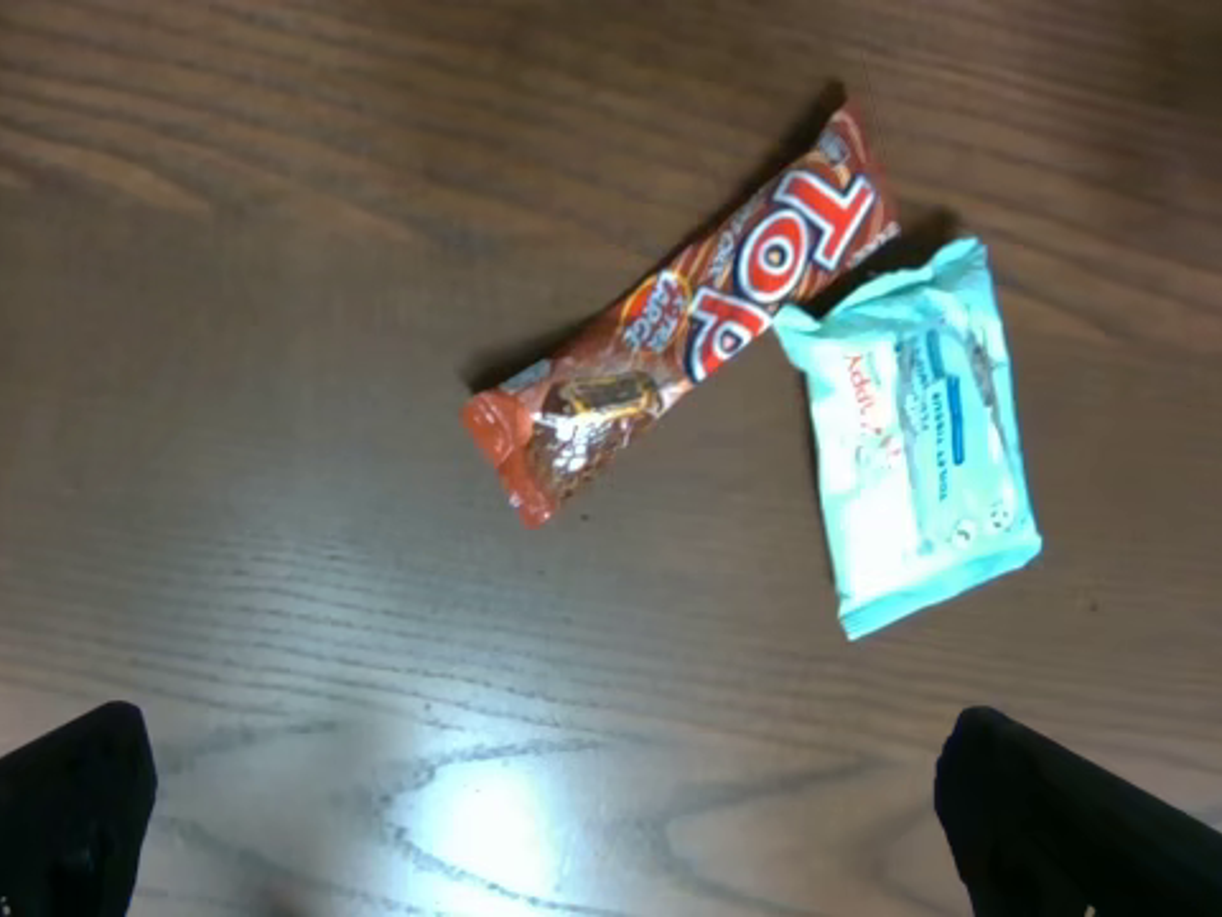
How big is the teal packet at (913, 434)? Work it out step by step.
Actual size ~ 12.0 cm
Edges: (878, 280), (950, 598)
Size in the image = sqrt((950 - 878)**2 + (598 - 280)**2) = 326 px
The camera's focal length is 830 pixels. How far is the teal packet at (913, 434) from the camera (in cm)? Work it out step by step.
Distance from the camera = focal length * actual size / size in the image = 830 * 12.0 / 326 = 30.6 cm
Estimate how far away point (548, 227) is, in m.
0.296
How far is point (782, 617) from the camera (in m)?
0.326
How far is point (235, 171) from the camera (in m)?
0.283
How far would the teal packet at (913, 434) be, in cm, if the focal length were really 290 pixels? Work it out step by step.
Distance from the camera = focal length * actual size / size in the image = 290 * 12.0 / 326 = 10.7 cm
